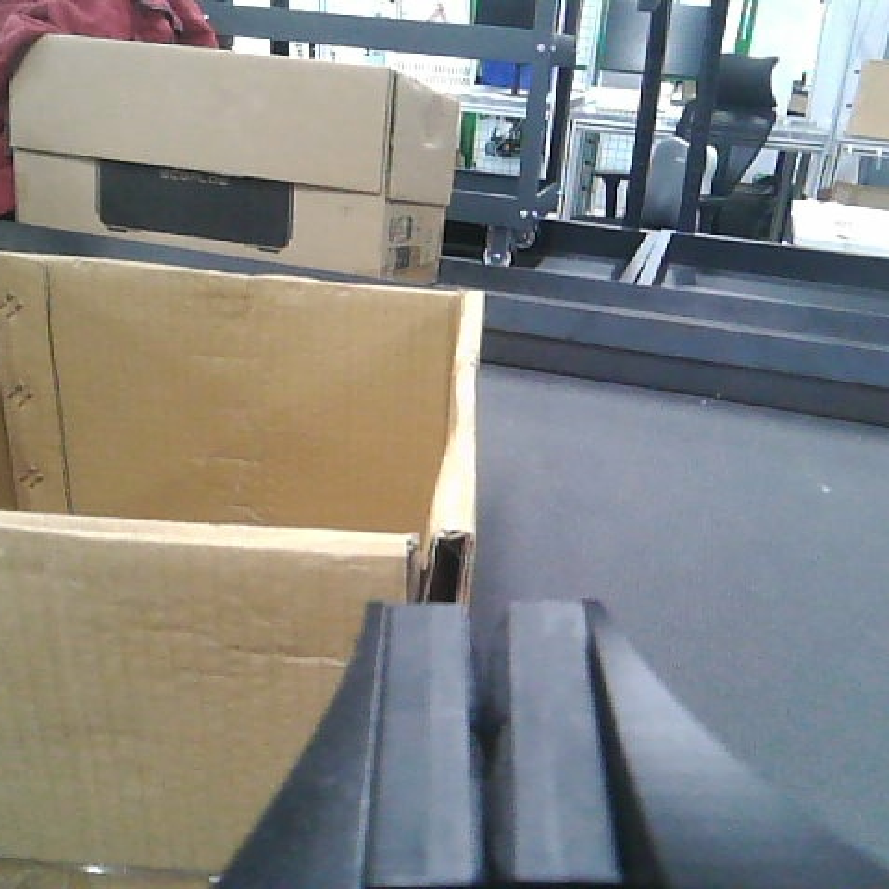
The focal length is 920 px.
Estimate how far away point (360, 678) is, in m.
0.096
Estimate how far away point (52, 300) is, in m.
0.561
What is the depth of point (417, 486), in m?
0.604
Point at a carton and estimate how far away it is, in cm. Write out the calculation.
Position in the image: (317, 165)
Opposite edges: (12, 126), (451, 181)
Span in the image = sqrt((451 - 12)**2 + (181 - 126)**2) = 442 px
Physical span ~ 51.2 cm
Distance = focal length * physical span / span in the image = 920 * 51.2 / 442 = 106.6 cm
